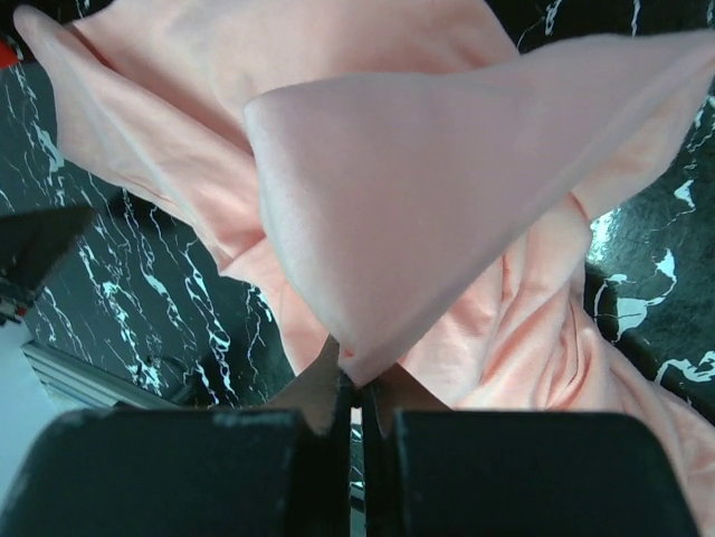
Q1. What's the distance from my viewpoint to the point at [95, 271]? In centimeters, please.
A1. 43.5 cm from the camera.

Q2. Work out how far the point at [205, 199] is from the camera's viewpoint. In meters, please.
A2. That's 0.256 m.

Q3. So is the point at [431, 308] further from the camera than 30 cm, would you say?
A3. no

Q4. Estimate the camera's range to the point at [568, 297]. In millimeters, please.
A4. Roughly 191 mm.

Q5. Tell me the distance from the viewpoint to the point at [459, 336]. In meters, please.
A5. About 0.188 m.

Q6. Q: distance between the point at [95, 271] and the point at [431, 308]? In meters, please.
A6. 0.424 m or so.

